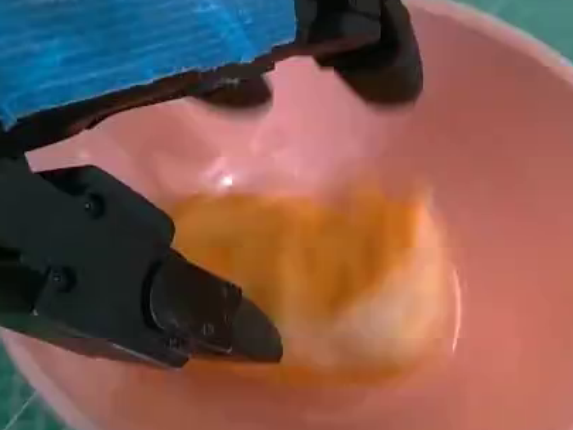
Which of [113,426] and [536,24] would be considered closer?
[113,426]

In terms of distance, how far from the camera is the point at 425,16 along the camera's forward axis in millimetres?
225

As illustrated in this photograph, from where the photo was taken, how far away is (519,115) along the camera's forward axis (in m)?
0.215

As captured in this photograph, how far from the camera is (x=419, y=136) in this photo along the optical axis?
0.243 metres

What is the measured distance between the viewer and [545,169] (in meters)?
0.207

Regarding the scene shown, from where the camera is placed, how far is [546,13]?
0.399m

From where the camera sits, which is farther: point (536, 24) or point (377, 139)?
point (536, 24)

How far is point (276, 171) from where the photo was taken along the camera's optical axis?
252 millimetres

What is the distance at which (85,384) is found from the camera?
5.24 inches

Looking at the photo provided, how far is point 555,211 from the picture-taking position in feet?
0.656

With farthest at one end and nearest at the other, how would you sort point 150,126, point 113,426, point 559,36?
point 559,36, point 150,126, point 113,426

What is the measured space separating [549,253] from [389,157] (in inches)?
3.22

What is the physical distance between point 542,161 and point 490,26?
58mm

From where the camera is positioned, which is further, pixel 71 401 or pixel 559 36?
pixel 559 36

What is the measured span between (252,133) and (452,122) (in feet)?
0.287

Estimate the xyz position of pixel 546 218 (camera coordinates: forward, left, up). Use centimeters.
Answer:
(20.2, -9.7, -0.1)

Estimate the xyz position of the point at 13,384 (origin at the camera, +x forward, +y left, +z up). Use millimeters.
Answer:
(219, 106, -66)

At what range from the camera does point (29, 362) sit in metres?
0.127

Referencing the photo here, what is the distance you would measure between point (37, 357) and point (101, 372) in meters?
0.018

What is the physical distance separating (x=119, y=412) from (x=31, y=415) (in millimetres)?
104

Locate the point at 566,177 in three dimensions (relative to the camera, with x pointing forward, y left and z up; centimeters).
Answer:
(19.9, -10.3, 1.4)

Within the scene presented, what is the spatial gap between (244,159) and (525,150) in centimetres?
11.9

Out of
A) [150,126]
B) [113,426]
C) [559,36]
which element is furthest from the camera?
[559,36]
